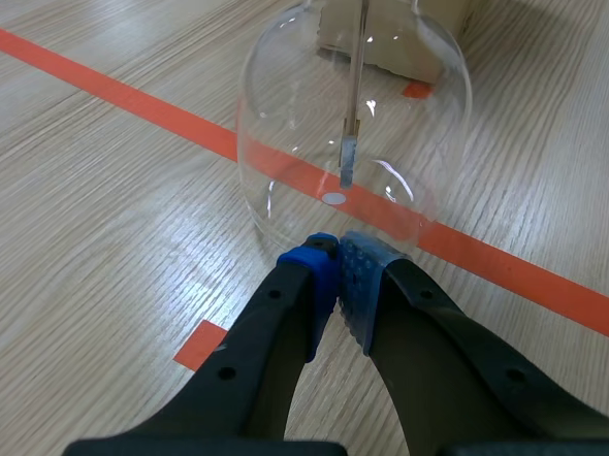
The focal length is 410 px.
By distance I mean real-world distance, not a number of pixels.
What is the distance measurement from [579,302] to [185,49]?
286 mm

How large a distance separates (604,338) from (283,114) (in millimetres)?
194

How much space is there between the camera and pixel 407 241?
7.50 inches

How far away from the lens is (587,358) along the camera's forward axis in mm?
156

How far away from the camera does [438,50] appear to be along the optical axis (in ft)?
0.84

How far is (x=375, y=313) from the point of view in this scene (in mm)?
122

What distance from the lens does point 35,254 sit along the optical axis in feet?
0.60

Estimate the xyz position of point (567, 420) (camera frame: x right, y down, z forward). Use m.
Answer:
(0.044, 0.032, 0.066)

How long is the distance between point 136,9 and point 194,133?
169mm

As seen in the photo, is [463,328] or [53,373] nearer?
[463,328]

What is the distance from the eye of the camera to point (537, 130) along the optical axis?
0.24 meters

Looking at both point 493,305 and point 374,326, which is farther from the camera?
point 493,305

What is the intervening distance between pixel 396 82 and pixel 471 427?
0.24 m

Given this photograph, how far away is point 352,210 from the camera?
7.92 inches

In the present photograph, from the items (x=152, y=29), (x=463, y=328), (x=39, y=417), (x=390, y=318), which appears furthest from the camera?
(x=152, y=29)

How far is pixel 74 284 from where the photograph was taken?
6.86 inches

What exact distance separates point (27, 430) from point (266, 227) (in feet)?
0.39

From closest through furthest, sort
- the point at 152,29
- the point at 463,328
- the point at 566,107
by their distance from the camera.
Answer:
the point at 463,328 < the point at 566,107 < the point at 152,29

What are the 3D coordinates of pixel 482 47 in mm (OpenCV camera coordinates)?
(133, -135, 301)

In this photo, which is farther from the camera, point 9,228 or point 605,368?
point 9,228

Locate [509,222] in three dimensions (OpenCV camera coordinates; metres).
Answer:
(0.101, -0.003, 0.199)

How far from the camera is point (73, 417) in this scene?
0.14 metres

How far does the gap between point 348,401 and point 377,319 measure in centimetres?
4.3
